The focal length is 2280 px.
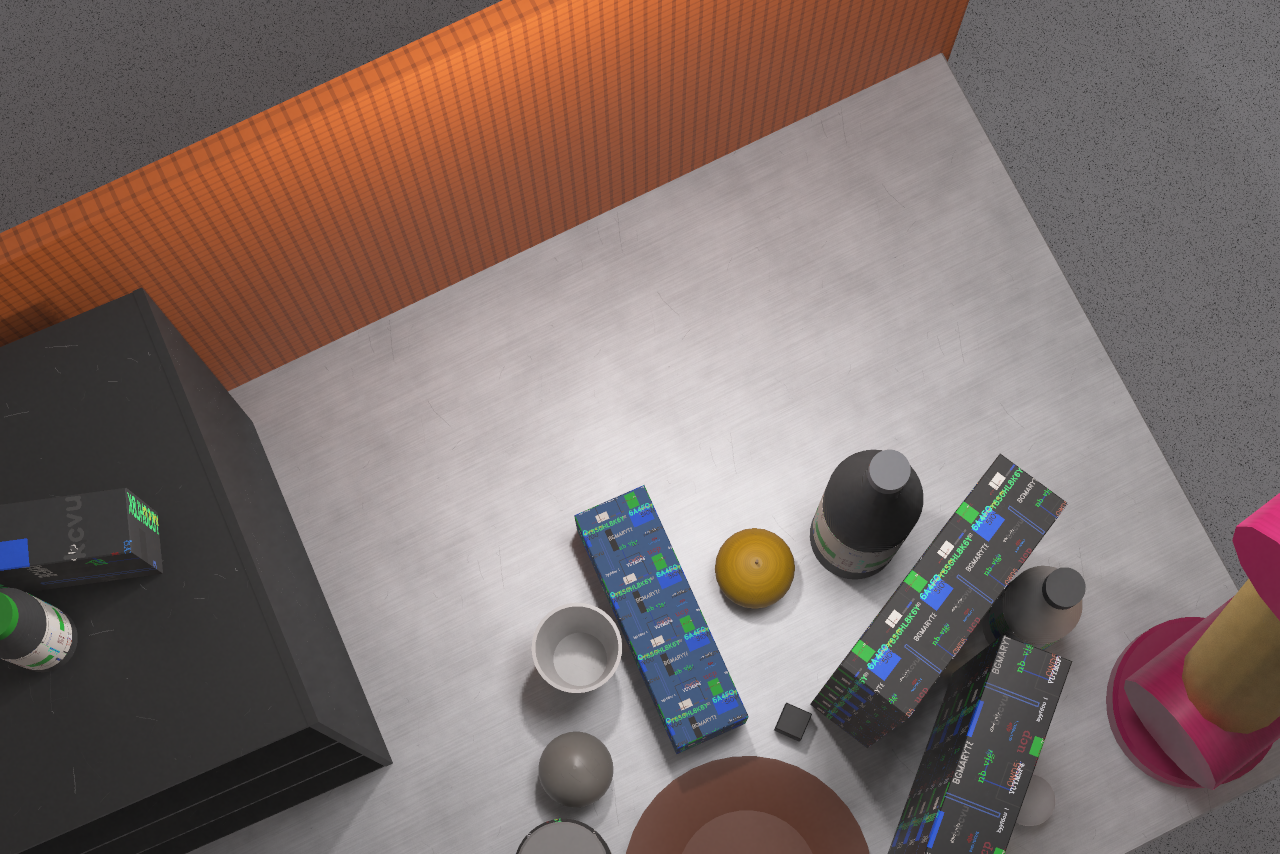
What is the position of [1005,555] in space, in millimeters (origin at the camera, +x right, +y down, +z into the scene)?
(261, 92, 1631)

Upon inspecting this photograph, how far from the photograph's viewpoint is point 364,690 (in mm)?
1930

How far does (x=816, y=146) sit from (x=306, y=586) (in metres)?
0.604

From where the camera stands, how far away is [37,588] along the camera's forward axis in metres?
1.496

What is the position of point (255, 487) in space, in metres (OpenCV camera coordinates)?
(-0.294, 0.046, 1.745)

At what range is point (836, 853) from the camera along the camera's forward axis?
1.890 meters

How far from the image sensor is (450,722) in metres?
1.924

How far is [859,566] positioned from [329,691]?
472 mm

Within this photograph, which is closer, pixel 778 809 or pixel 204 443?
pixel 204 443

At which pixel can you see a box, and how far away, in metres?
[660, 619], 1.866 metres

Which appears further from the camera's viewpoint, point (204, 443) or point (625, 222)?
point (625, 222)

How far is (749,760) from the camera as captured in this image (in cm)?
190.2

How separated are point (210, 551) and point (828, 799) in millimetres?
628

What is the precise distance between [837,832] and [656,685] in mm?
200

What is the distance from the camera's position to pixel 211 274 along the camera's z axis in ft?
5.554

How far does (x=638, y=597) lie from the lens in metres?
1.870

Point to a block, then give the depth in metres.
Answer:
(793, 722), 1.899 metres

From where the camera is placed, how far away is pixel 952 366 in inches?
78.17

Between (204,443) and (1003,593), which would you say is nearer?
(204,443)
